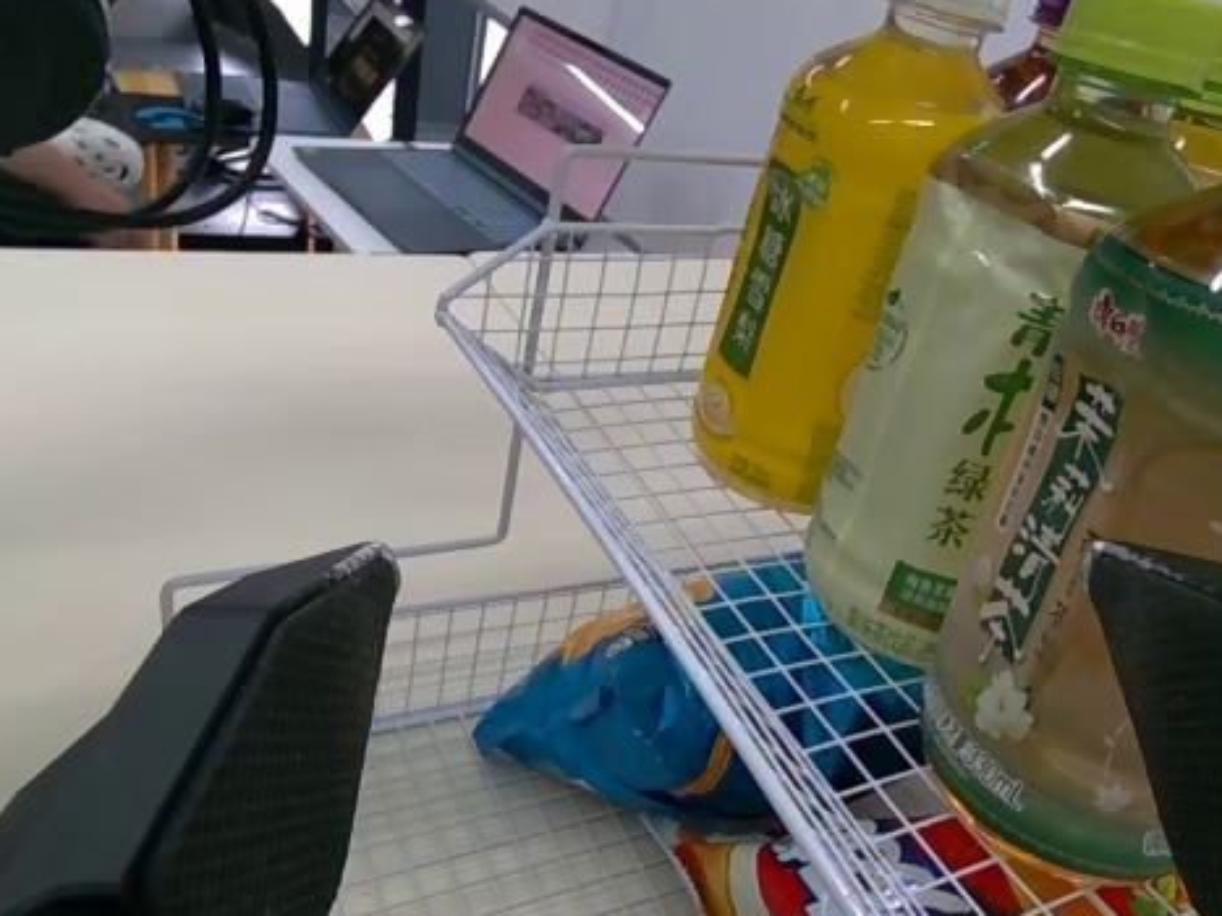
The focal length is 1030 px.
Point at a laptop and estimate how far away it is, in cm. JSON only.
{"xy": [556, 90], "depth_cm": 121.4}
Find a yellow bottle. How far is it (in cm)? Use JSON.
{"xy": [888, 98], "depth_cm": 23.6}
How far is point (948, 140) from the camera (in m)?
0.23
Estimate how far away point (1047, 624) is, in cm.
17.7
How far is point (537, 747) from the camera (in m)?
0.34
